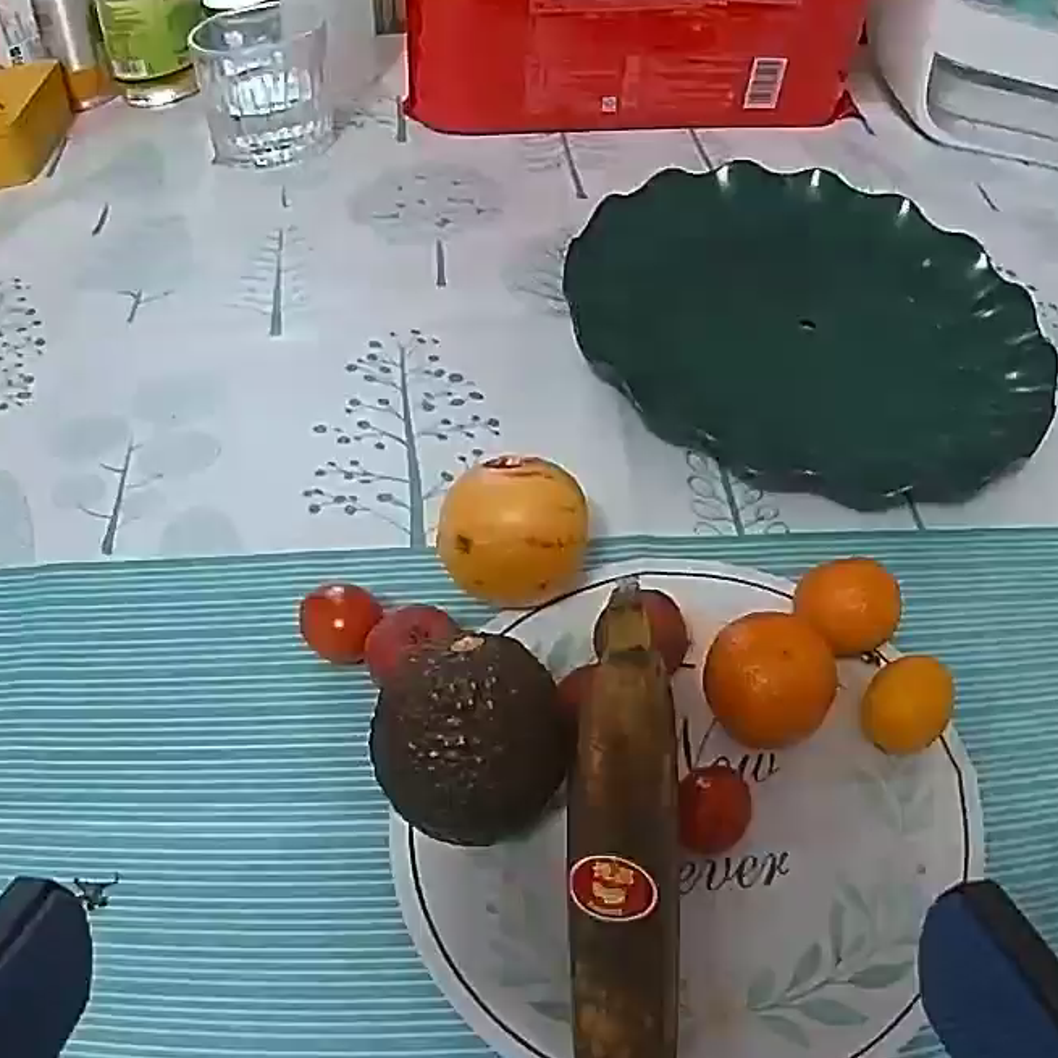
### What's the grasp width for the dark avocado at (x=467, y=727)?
0.056 m

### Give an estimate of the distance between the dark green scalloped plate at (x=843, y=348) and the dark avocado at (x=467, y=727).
0.292 m

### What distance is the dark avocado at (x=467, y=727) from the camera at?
0.273 m

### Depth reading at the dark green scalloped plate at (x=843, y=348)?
0.445 m

